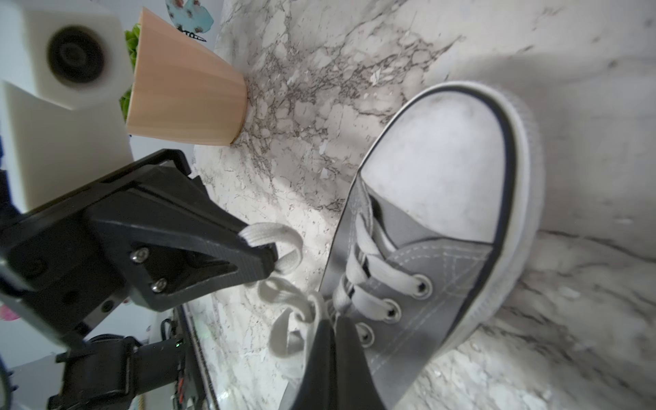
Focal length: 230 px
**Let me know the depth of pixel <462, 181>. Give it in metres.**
Approximately 0.085 metres.

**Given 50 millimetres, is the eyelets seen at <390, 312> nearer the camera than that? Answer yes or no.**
no

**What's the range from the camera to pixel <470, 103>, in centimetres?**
It's about 8.6 centimetres away.

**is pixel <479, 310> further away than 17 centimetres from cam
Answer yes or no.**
no

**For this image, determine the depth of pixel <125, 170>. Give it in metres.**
It's 0.130 metres away.

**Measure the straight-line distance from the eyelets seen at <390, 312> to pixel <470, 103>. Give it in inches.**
I get 3.3 inches.

